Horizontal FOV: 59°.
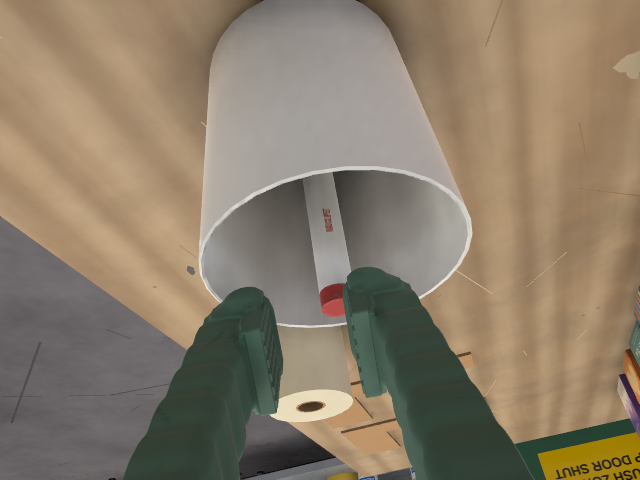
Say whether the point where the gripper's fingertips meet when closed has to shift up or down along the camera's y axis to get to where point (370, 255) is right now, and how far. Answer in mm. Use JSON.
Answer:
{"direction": "up", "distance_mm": 28}

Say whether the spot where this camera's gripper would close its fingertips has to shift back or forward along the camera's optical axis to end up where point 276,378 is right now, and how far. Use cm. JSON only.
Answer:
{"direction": "back", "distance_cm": 2.1}

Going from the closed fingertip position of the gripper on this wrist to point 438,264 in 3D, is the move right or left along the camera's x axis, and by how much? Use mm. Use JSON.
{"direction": "right", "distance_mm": 61}

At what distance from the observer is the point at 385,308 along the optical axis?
7.86 inches

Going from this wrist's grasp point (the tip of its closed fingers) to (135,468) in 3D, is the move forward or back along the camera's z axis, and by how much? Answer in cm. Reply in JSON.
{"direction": "back", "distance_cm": 10.8}

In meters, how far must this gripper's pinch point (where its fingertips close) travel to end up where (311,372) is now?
0.288

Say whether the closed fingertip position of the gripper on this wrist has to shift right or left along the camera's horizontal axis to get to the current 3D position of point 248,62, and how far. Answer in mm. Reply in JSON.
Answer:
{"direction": "left", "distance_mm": 30}

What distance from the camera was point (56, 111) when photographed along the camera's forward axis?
1.067 ft

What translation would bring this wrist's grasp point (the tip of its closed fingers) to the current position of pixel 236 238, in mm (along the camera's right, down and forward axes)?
(-41, -37, 66)

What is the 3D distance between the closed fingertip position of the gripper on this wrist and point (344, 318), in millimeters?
70

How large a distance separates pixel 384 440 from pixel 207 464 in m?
0.829

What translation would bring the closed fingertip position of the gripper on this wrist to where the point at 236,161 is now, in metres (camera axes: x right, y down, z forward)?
(-0.030, -0.068, -0.005)

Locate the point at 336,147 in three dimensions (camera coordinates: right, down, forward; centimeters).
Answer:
(0.6, -3.4, 20.9)

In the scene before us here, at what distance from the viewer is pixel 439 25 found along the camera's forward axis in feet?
1.022

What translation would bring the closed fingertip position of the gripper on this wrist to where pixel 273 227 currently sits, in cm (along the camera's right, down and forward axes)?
(-2.3, -4.4, 9.2)

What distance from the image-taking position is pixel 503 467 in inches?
4.03

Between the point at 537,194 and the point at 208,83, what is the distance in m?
0.268

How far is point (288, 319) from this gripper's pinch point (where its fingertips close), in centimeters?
6.4

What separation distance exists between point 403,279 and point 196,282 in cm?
23.9

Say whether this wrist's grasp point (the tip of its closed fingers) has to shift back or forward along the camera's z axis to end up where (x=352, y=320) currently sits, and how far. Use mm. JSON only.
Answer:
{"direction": "back", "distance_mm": 36}
